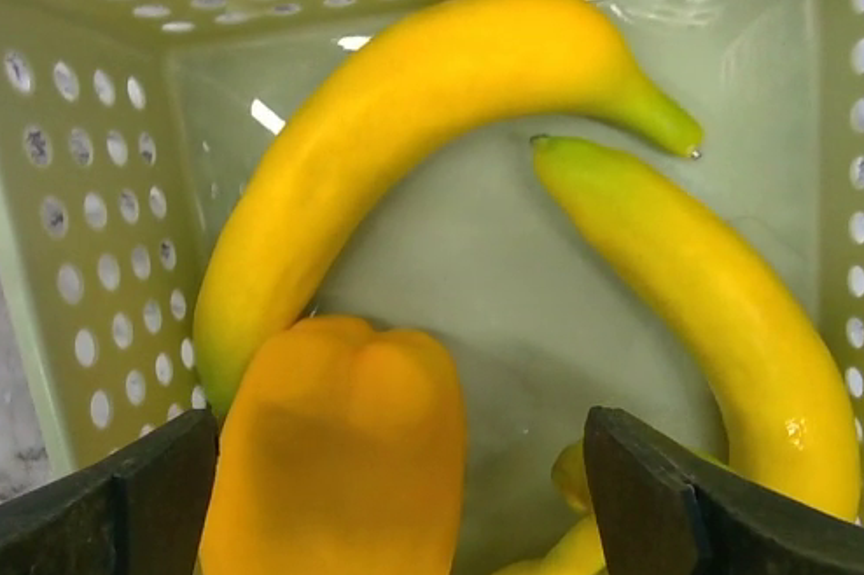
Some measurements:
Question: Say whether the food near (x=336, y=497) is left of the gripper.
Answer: Yes.

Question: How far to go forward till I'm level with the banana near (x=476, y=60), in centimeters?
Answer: 7.9 centimeters.

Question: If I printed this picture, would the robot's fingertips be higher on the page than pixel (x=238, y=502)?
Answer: Yes.

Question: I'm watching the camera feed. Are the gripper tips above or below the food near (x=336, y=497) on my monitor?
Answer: Above.

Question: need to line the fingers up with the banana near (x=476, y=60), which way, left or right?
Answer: Right.

